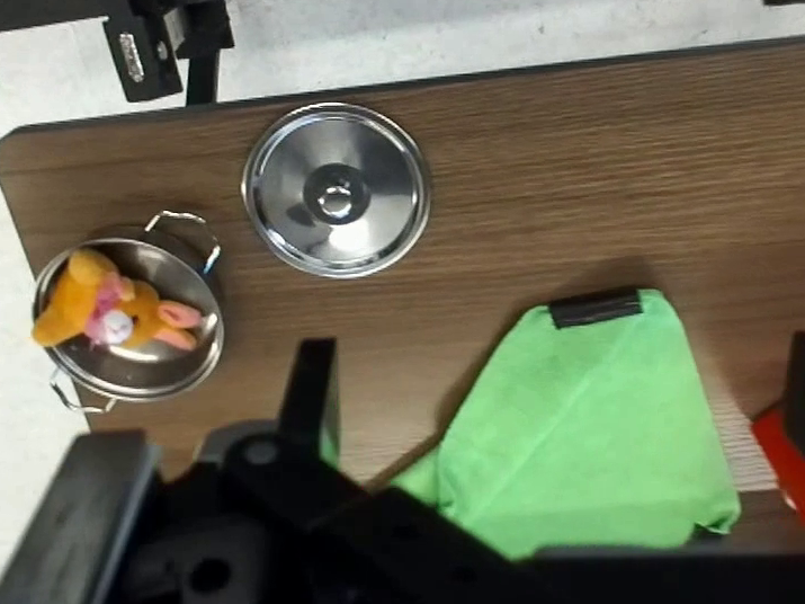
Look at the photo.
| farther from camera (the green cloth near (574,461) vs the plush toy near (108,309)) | green cloth |
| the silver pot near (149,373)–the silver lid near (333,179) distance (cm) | 15.3 |
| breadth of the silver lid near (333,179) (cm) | 9.3 |
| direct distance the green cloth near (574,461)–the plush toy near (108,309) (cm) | 27.7 |
